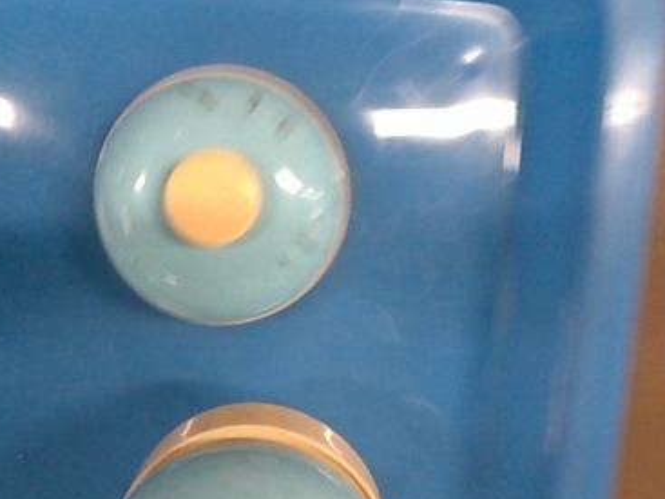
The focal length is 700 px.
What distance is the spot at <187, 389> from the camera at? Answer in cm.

19 cm

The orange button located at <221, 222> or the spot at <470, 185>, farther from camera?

the spot at <470, 185>

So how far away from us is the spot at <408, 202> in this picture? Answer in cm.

19 cm

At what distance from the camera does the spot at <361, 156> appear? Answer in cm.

19 cm

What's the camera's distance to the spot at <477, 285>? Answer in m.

0.19 m

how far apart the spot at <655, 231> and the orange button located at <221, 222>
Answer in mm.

126 mm

